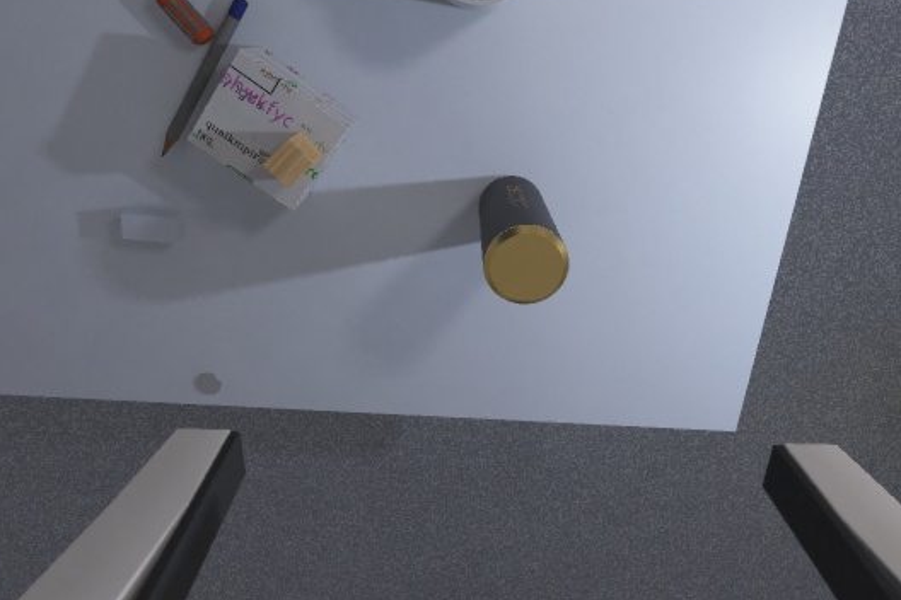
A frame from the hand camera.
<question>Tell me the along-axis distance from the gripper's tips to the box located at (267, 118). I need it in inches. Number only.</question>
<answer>12.7</answer>
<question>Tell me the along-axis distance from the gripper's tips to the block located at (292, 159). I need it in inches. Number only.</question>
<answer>11.5</answer>
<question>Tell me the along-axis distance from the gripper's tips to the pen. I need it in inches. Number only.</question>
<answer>14.4</answer>
